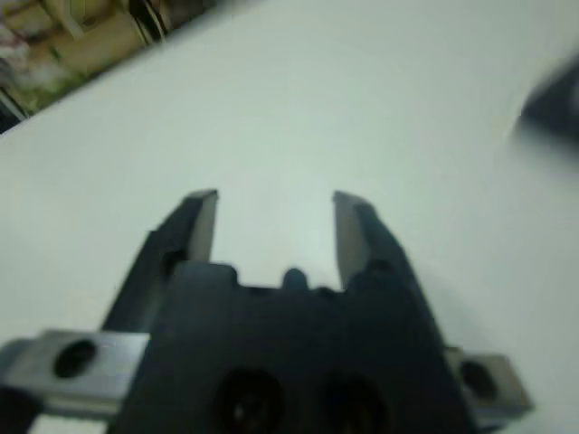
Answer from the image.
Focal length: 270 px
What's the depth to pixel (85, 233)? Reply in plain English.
Pixel (85, 233) has a depth from the camera of 0.221 m.
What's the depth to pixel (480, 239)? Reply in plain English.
Pixel (480, 239) has a depth from the camera of 0.135 m.
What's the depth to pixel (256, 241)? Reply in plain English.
Pixel (256, 241) has a depth from the camera of 0.170 m.
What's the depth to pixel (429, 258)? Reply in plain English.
Pixel (429, 258) has a depth from the camera of 0.135 m.
